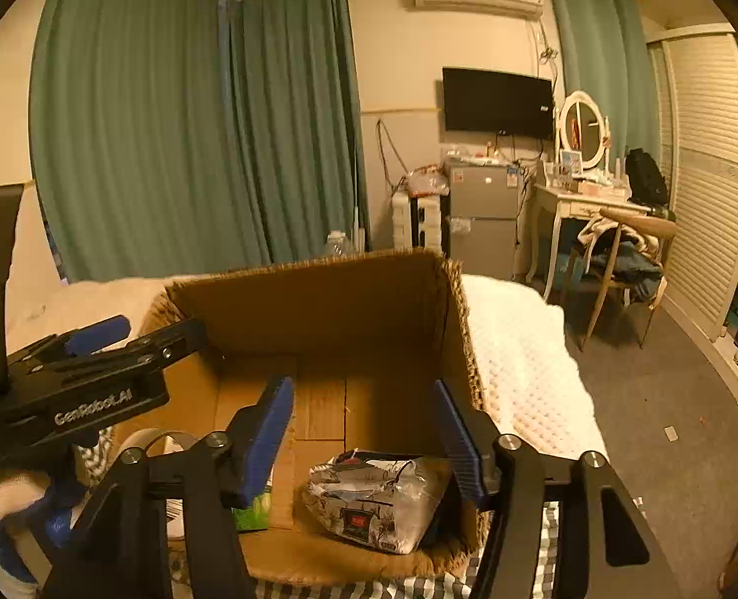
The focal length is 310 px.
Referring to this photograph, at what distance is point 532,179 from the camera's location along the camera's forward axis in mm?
1649

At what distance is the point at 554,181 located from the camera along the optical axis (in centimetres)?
146.4

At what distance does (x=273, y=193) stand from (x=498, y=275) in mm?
1624

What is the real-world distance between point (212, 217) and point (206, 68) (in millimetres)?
1040

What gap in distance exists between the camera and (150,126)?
1.05 metres

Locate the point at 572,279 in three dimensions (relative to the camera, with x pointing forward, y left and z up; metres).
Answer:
(1.578, -1.248, 0.124)

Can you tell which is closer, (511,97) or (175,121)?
(175,121)

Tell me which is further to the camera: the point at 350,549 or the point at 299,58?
the point at 299,58

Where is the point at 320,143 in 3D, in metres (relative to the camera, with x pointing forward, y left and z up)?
(1.831, 0.319, 1.038)

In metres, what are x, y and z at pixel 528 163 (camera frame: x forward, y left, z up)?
(1.620, -1.013, 0.859)

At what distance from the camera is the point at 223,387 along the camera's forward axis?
0.32 metres

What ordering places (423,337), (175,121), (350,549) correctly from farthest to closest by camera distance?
(175,121) → (423,337) → (350,549)

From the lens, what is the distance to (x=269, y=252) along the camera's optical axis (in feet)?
7.43

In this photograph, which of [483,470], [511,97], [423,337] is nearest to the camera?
[483,470]

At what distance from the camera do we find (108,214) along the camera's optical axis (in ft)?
2.96

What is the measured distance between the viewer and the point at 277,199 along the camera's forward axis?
2091 mm

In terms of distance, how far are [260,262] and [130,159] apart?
4.410ft

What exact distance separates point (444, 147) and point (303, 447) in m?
1.87

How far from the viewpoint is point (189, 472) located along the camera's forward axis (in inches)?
2.49

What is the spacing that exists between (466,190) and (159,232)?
158.2 centimetres

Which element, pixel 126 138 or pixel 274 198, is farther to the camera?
pixel 274 198

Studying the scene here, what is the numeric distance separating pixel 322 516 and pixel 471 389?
0.16 m

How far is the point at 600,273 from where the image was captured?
1.08 metres
